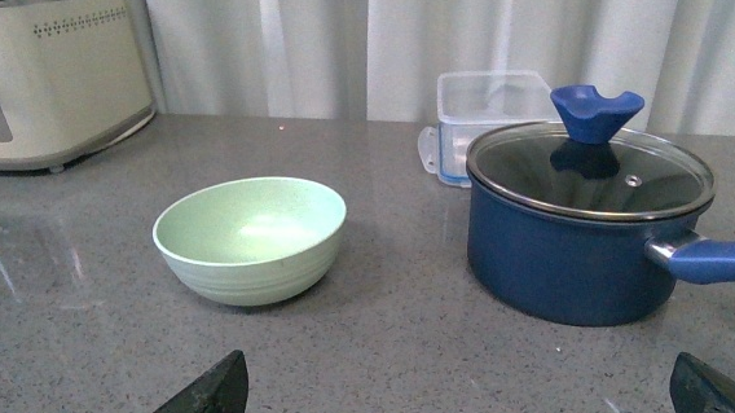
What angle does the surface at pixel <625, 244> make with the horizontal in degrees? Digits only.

86

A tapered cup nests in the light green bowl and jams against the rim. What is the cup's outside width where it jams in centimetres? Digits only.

12

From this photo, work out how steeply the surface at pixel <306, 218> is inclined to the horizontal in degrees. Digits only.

69

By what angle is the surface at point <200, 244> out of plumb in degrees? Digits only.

28

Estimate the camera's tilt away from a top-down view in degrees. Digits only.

64

